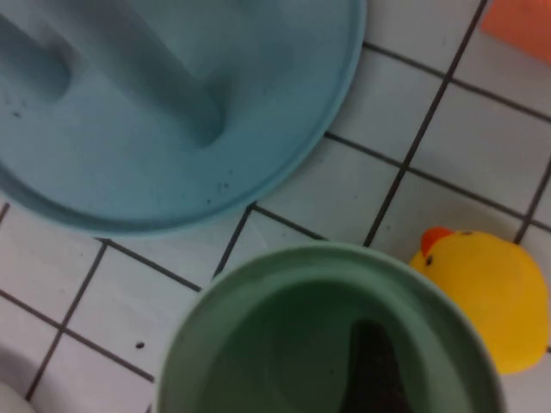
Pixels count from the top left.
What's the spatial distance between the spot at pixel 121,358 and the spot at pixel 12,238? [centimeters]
7.3 centimeters
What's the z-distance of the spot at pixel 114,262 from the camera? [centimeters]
22.5 centimeters
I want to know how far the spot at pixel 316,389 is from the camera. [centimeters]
20.1 centimeters
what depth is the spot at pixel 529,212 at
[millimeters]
205 millimeters
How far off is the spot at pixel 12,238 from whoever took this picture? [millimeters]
232 millimeters
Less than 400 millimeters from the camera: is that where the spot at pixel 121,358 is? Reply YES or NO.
YES
